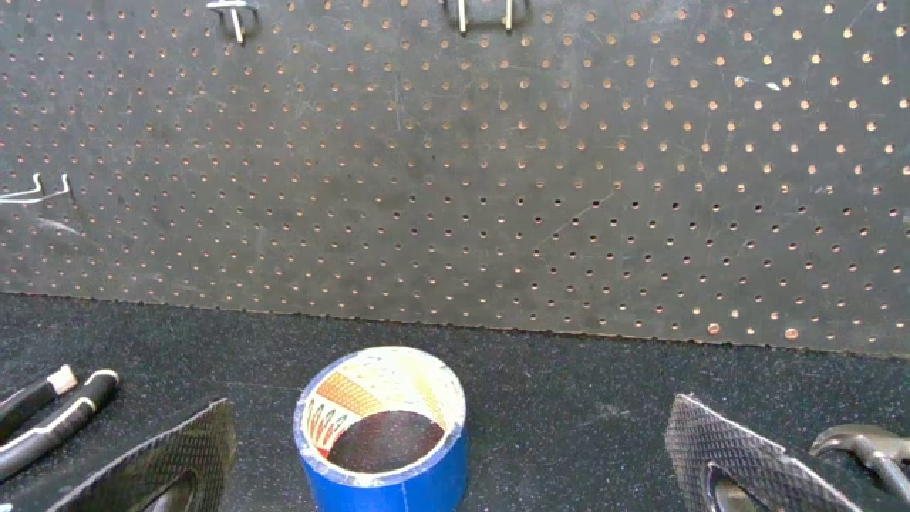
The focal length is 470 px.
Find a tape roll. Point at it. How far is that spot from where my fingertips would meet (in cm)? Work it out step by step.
Where the fingertips would meet: pixel (454, 403), depth: about 9.9 cm
Tape roll: pixel (384, 381), depth: about 27.9 cm
Forward = object depth - fingertip depth = 27.9 - 9.9 = 18.0 cm
Right of the fingertips: about -4.1 cm
Down from the fingertips: about 4.2 cm
Straight-line distance = sqrt(forward^2 + right^2 + down^2) = sqrt(18.0^2 + (-4.1)^2 + 4.2^2) = 18.9 cm
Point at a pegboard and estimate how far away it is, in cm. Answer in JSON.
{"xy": [617, 169], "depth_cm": 30.0}
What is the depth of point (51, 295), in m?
0.436
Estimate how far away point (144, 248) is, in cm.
39.5
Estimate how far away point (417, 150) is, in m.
0.320
